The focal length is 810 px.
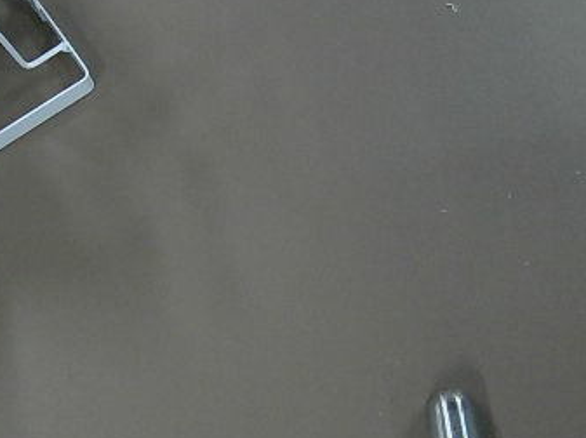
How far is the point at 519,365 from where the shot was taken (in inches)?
16.08

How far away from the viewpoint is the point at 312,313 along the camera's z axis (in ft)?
1.359

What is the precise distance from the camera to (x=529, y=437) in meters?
0.397

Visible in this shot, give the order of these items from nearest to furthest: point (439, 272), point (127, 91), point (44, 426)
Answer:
point (44, 426) → point (439, 272) → point (127, 91)

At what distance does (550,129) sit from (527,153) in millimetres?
19

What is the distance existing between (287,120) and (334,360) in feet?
0.440

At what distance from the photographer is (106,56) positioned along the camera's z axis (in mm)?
459

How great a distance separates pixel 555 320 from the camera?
41.6 cm

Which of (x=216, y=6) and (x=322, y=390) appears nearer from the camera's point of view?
(x=322, y=390)

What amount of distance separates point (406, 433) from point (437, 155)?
0.486 ft

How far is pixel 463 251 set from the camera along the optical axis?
42.7 cm

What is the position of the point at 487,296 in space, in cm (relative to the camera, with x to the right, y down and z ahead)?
(9.8, 4.0, 42.0)

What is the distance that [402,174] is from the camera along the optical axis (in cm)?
44.0

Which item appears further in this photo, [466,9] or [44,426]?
[466,9]

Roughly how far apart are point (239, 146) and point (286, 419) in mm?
148

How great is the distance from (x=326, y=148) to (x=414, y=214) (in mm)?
59

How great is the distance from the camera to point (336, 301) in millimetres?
416

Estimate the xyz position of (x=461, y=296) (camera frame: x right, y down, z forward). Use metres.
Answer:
(0.085, 0.040, 0.419)

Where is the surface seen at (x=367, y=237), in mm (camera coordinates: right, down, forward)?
(39, 10, 428)

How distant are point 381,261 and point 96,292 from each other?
149 millimetres

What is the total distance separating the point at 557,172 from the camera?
1.450ft

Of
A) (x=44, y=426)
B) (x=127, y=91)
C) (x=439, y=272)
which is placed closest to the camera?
(x=44, y=426)
